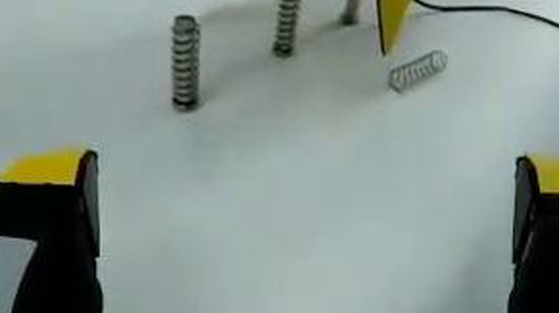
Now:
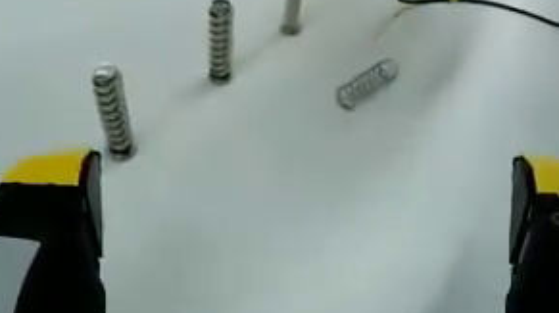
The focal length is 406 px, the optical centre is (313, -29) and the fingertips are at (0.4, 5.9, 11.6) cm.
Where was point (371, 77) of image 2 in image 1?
[423, 66]
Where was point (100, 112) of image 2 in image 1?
[174, 60]
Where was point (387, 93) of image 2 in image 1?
[435, 83]
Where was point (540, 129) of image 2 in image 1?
out of view
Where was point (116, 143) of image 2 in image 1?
[181, 94]
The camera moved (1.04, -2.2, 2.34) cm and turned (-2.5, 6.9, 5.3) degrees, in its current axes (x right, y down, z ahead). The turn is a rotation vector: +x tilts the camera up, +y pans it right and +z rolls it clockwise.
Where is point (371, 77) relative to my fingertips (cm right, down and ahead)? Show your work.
Match in image 1: (423, 66)
Lens distortion: small
With the camera's turn undone = (423, 66) rotated by (2.5, -6.9, -5.3) degrees = (378, 37)
Parallax in y = 37 − 77 = -40 px
Pixels from centre = 37 − (-29) = 66 px
Depth = (focal length × move down − pixels from centre × move ahead) / parallax = (406 × (-2.2) − 66 × 2.34) / (-40) = (-893.2 − 154.44) / (-40) = -1047.64 / (-40) = 26.2 cm
Right of the camera ≈ 3.9 cm
Down from the camera ≈ 7.0 cm
Offset = (right, down, depth) − fingertips = (3.9, 7.0, 26.2) − (0.4, 5.9, 11.6) = (3.5, 1.1, 14.6) cm
Between the fingers? no
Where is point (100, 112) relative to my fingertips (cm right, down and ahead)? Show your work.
Match in image 1: (174, 60)
Lens distortion: too large to triangulate
Depth ≈ 17.1 cm
Right of the camera ≈ -10.4 cm
Down from the camera ≈ 6.9 cm
Offset = (right, down, depth) − fingertips = (-10.4, 6.9, 17.1) − (0.4, 5.9, 11.6) = (-10.8, 1.0, 5.5) cm
Between the fingers? no
